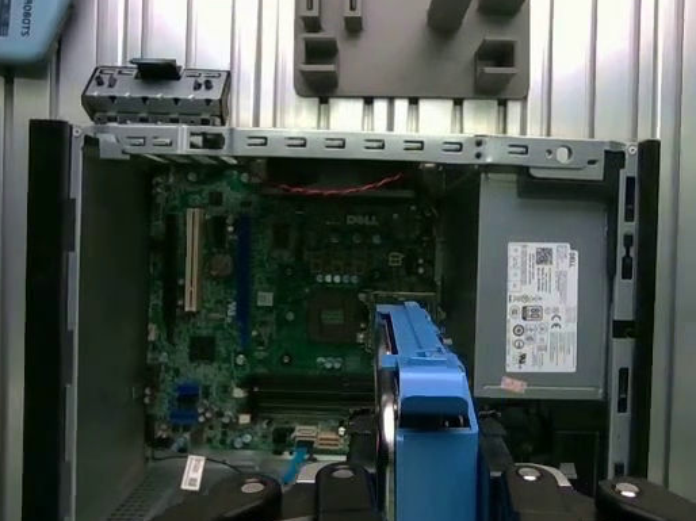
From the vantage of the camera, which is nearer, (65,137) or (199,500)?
(199,500)

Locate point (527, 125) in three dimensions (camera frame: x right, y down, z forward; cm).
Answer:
(16.0, -12.0, 46.3)

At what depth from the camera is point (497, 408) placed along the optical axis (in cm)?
46.8

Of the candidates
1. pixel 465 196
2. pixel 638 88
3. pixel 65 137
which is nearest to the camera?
pixel 65 137

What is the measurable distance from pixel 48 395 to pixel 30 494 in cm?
5.6

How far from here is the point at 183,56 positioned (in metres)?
0.47

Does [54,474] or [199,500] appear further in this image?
[54,474]

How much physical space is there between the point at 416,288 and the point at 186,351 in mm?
203

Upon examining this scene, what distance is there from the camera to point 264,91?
0.47 metres

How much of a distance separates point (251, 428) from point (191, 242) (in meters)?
0.17

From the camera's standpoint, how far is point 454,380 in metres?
0.14

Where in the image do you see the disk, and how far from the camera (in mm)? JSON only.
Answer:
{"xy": [428, 433], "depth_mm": 135}

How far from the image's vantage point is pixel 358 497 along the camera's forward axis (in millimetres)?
102

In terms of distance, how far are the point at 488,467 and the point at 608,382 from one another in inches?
8.84

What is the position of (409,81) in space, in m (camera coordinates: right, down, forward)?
(0.054, -0.156, 0.461)

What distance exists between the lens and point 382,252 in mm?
455

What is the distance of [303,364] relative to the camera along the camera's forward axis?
0.46 meters

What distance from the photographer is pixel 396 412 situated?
145 millimetres

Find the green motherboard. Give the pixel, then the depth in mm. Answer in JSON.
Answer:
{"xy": [286, 302], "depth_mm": 461}
